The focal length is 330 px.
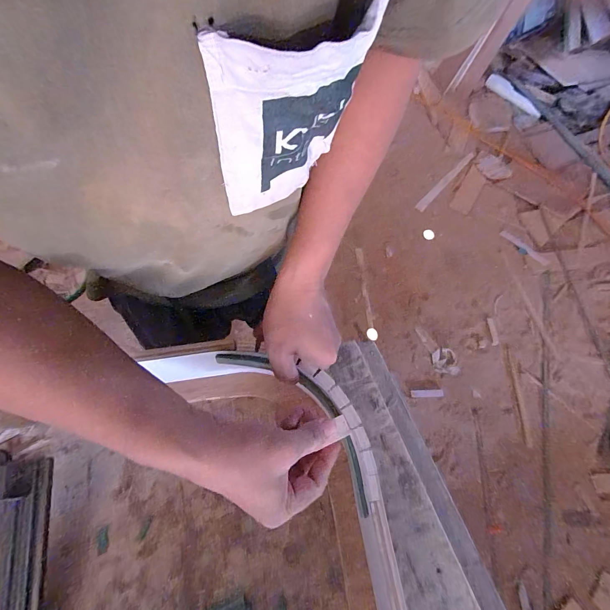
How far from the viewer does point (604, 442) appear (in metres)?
1.101

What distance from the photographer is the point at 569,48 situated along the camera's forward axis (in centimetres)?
182.8

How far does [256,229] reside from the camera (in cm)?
29.0

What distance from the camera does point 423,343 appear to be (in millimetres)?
1318

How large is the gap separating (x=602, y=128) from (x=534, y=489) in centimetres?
169.7

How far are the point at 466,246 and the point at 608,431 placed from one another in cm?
85.9

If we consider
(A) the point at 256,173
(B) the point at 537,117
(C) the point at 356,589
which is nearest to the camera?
(A) the point at 256,173

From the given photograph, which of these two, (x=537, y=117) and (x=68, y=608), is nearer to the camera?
(x=68, y=608)

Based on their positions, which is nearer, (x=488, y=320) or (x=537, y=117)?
(x=488, y=320)

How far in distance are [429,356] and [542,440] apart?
45.3 cm

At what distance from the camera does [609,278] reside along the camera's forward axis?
134.4cm

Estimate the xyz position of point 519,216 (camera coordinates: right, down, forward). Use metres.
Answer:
(1.024, -0.423, 1.557)

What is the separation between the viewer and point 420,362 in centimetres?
128.1

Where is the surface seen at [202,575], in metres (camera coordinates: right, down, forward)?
(-0.108, 0.286, 0.346)

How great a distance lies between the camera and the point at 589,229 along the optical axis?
1452 mm

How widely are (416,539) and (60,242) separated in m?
0.453

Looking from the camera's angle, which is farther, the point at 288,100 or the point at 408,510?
the point at 408,510

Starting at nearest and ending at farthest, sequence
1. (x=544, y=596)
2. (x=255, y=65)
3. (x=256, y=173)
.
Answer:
1. (x=255, y=65)
2. (x=256, y=173)
3. (x=544, y=596)

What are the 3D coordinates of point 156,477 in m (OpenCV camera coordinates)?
(-0.176, 0.205, 0.388)

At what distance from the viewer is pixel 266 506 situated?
0.272 metres

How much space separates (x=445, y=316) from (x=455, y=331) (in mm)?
73

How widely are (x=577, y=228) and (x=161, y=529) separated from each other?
73.29 inches

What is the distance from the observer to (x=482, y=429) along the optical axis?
1155mm
